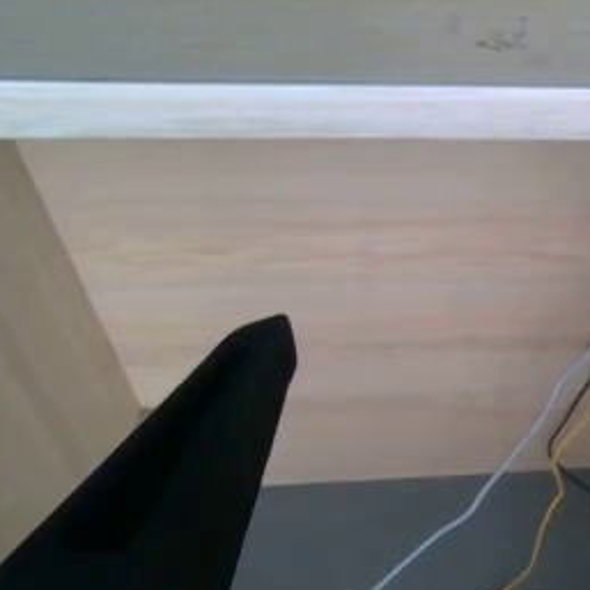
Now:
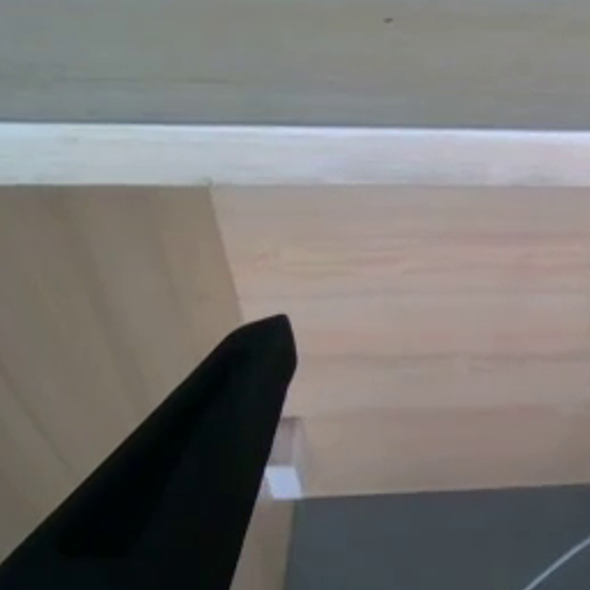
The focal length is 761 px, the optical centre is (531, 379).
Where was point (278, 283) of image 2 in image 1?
[123, 273]
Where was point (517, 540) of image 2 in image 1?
[403, 530]
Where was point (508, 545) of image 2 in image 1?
[393, 534]
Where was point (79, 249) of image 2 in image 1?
out of view
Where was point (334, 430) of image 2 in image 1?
hidden
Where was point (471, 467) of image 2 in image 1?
[356, 456]
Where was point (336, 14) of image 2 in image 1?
out of view
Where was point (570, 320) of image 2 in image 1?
[426, 308]
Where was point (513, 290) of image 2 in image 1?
[360, 278]
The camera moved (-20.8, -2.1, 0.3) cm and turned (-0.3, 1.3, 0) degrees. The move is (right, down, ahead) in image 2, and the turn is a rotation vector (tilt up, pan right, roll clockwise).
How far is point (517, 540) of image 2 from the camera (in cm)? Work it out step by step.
Match in image 1: (403, 530)
Lens distortion: small
Without the rotation = (403, 530) rotated by (0.3, -1.3, 0) degrees = (385, 526)
Disparity in x = 385 - 517 = -132 px
Pixels from centre = 385 - 531 = -146 px
Depth = (focal length · move right - pixels from centre · move ahead) / disparity = (761 · (-20.8) - (-146) · 0.3) / (-132) = (-15828.8 - (-43.8)) / (-132) = -15785 / (-132) = 119.6 cm
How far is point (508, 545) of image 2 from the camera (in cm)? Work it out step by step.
Match in image 1: (393, 534)
Lens distortion: small
Without the rotation = (393, 534) rotated by (0.3, -1.3, 0) degrees = (375, 531)
Disparity in x = 375 - 508 = -133 px
Pixels from centre = 375 - 531 = -156 px
Depth = (focal length · move right - pixels from centre · move ahead) / disparity = (761 · (-20.8) - (-156) · 0.3) / (-133) = (-15828.8 - (-46.8)) / (-133) = -15782 / (-133) = 118.7 cm
